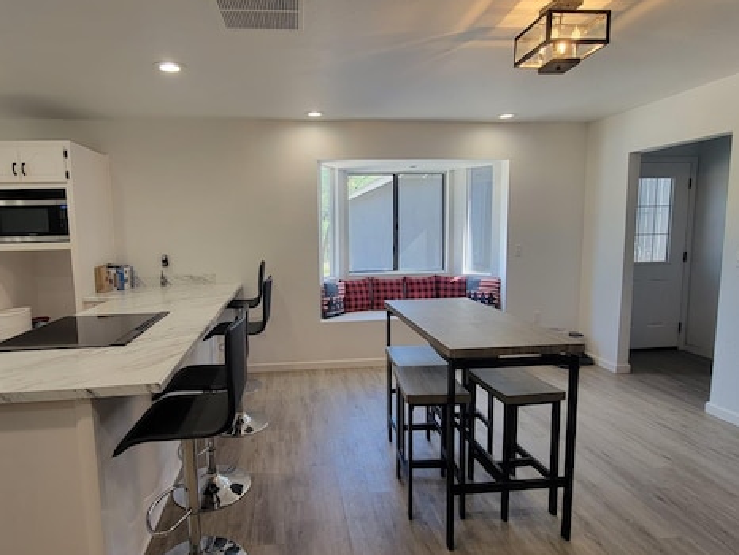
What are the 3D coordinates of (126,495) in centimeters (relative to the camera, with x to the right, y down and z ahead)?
(-98, 87, 161)

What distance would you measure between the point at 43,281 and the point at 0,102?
4.96 feet

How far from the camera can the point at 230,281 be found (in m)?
3.90

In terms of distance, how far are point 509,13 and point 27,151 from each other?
3.31 meters

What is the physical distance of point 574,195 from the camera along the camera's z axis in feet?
14.9

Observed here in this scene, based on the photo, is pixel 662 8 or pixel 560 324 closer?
pixel 662 8

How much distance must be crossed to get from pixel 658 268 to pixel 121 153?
18.5 ft

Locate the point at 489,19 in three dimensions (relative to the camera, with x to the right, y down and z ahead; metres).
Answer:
(0.57, -1.25, 2.05)

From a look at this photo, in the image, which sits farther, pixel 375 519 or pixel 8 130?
pixel 8 130

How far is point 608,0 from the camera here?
6.32ft

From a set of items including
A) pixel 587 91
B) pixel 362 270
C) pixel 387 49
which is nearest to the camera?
pixel 387 49

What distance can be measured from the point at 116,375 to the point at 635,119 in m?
4.43

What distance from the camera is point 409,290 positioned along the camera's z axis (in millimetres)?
4860

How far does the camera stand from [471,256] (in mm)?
5126

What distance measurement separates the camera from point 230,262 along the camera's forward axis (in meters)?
3.88

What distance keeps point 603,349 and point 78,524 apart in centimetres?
446

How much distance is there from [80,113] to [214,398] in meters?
3.03

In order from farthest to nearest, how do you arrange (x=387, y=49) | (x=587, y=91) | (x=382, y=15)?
(x=587, y=91) > (x=387, y=49) > (x=382, y=15)

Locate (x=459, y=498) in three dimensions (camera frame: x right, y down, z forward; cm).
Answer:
(45, 115, 228)

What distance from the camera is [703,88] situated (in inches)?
131

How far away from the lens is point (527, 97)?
3403mm

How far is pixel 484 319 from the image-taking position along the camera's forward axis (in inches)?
92.0
